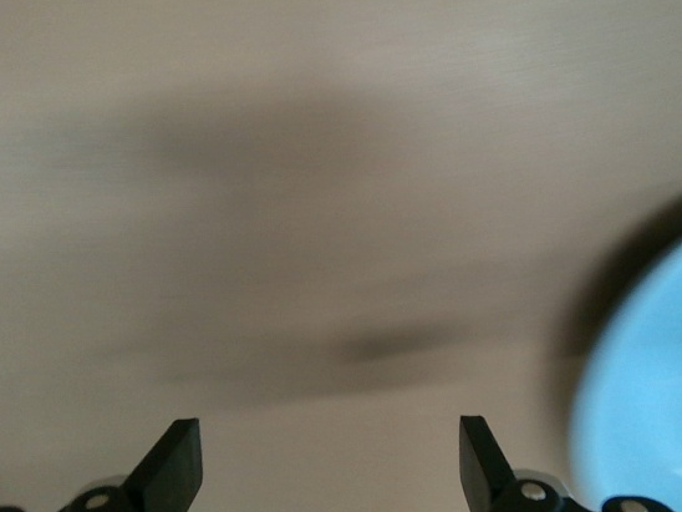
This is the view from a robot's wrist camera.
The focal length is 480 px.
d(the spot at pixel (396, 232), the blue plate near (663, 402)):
5.4 inches
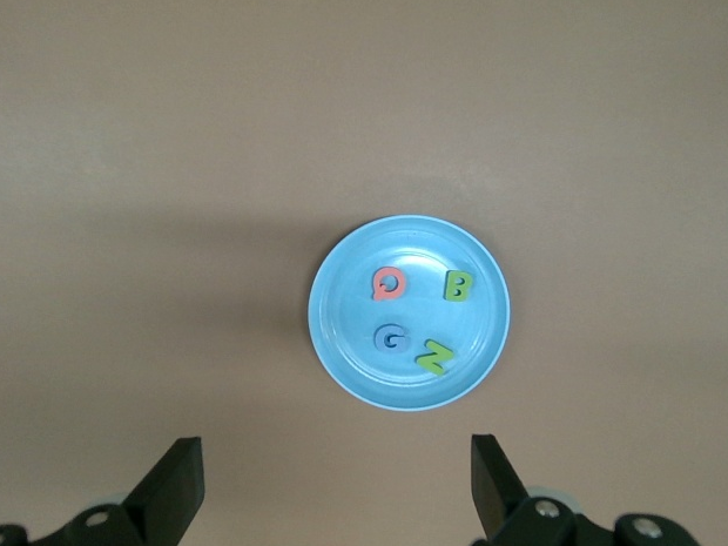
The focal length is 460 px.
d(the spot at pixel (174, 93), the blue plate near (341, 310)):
10.6 inches
